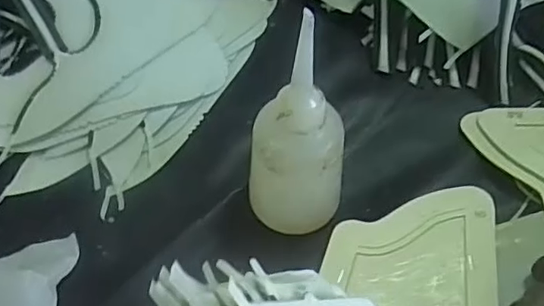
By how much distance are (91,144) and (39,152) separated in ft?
0.137

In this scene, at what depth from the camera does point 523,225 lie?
43.0cm

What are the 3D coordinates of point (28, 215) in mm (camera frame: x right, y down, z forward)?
(-183, 47, 439)

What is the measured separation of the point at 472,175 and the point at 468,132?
0.035 meters

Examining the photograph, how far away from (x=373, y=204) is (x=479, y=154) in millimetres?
93

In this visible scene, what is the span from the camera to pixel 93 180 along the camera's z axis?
452mm

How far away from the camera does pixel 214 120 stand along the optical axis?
1.614ft

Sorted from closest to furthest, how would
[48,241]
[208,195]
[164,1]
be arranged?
[48,241] → [208,195] → [164,1]

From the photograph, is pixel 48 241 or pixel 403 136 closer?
pixel 48 241

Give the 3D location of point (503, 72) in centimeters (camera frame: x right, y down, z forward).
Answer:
(18.4, -6.4, 49.2)

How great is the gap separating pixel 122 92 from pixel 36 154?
0.273 feet

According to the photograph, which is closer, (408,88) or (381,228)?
(381,228)

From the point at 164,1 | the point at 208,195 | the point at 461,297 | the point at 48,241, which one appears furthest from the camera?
the point at 164,1

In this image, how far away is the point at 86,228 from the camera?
16.99 inches

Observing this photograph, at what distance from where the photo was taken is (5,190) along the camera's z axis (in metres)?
0.450

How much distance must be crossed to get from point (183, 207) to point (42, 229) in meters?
0.106

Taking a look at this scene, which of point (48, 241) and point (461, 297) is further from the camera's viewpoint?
point (48, 241)

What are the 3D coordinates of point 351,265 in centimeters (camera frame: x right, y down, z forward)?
(5.2, 7.4, 39.5)

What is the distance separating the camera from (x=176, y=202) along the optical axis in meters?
0.459

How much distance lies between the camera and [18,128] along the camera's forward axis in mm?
465

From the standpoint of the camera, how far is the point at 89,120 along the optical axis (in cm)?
46.7

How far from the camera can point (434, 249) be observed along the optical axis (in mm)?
405

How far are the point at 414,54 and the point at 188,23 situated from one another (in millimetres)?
196
